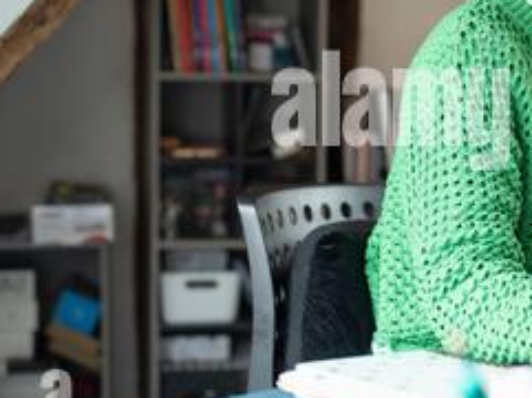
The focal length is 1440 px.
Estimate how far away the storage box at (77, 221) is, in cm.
397.9
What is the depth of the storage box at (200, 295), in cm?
404.7
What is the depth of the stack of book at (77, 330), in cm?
408.2
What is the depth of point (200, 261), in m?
4.094
